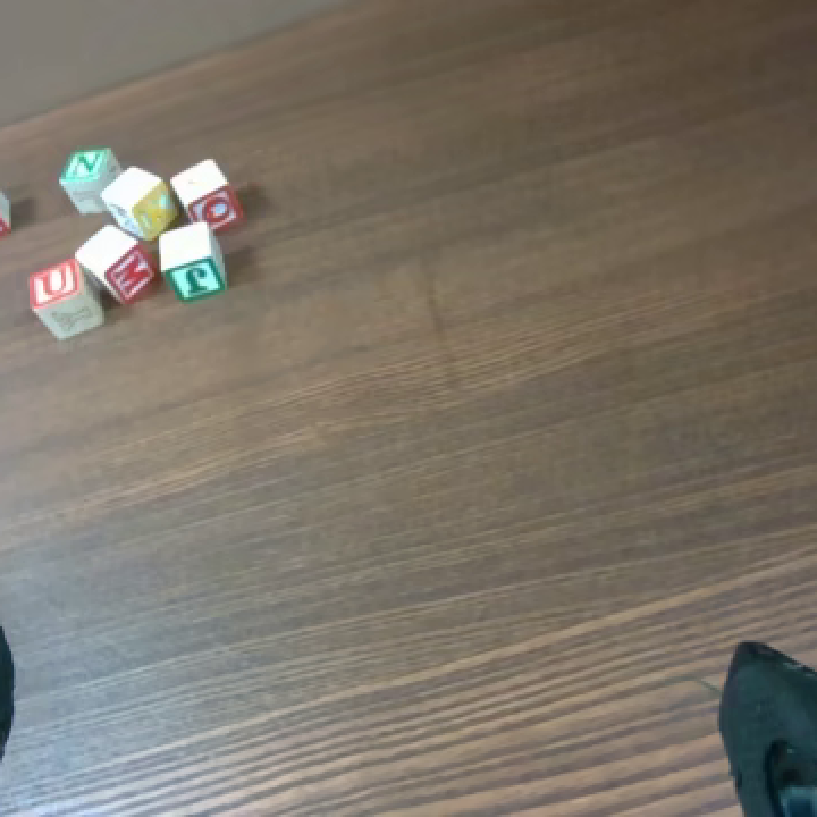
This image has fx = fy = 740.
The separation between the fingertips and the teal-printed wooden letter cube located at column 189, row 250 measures 36.2cm.
